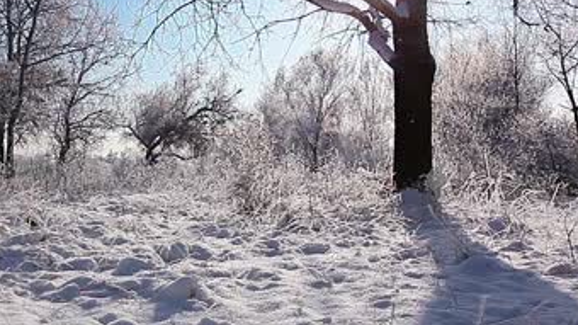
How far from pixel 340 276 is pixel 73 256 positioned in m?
1.93

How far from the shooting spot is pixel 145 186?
13.1 metres

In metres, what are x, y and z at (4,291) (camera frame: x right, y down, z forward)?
(-1.60, 0.72, 2.82)

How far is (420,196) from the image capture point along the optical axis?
5.85 meters

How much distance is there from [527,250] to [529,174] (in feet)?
39.3

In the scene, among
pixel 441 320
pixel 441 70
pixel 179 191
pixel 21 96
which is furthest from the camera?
pixel 441 70

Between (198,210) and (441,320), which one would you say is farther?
(198,210)

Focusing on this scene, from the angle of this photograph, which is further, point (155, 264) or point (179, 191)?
point (179, 191)

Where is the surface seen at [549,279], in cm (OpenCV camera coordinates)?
(141, 65, 316)

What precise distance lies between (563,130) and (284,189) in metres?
17.5

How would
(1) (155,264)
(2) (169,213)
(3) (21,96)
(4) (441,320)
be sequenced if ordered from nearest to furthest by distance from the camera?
(4) (441,320) → (1) (155,264) → (2) (169,213) → (3) (21,96)

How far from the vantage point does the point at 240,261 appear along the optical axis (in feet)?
12.7

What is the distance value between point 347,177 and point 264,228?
2.35m

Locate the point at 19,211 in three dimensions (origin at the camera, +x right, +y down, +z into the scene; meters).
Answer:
(-2.71, 0.49, 5.13)

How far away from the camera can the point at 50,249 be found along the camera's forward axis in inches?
151

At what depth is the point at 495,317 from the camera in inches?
101

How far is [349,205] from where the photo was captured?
6.04m

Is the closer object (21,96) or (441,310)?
(441,310)

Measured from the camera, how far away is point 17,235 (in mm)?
4179

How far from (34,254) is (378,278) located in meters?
2.38

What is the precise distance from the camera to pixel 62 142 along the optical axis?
24943mm

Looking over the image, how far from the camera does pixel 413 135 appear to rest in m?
6.56

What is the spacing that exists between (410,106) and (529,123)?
1643 centimetres
